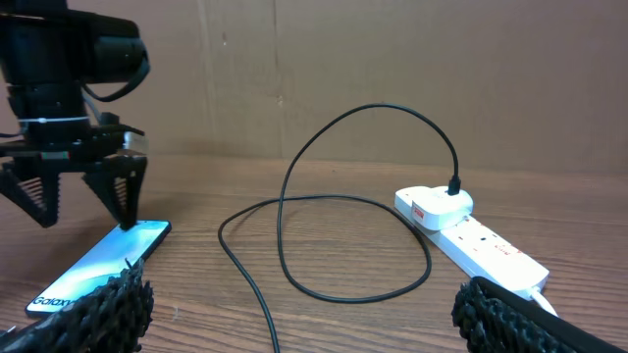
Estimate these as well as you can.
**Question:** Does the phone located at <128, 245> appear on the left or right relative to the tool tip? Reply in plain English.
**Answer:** The side of the gripper that the phone located at <128, 245> is on is the left.

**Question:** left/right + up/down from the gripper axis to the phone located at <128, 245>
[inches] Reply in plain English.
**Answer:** In the gripper frame, pointing the fingers straight at the phone located at <128, 245> calls for a shift of 9.0 in left and 6.7 in down.

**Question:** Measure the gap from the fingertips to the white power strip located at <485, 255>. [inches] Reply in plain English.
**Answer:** The distance from the fingertips to the white power strip located at <485, 255> is 11.9 in.

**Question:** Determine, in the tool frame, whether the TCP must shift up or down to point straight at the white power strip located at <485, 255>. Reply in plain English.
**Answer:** For pointing at the white power strip located at <485, 255>, the required vertical shift in the tool frame is down.

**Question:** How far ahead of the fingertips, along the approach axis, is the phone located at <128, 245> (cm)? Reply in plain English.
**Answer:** The approach depth from the fingertips to the phone located at <128, 245> is about 24.6 cm.

